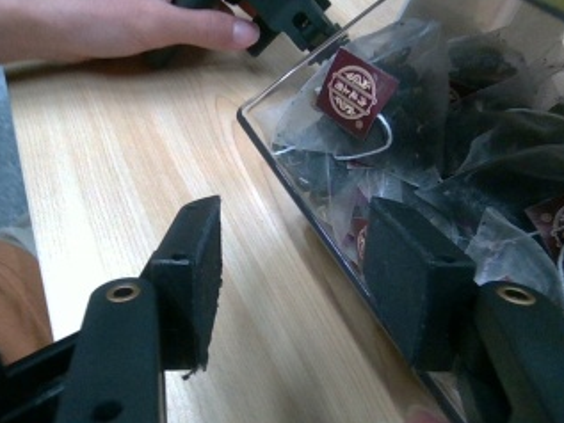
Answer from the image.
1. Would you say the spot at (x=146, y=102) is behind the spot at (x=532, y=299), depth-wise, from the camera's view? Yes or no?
yes
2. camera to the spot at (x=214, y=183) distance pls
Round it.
about 8 in
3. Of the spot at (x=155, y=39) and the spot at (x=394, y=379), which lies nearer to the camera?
the spot at (x=394, y=379)
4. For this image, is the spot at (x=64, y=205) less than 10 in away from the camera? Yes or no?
yes
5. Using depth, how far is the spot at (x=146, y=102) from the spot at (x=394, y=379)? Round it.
about 8 in
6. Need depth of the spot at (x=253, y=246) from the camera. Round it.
about 8 in
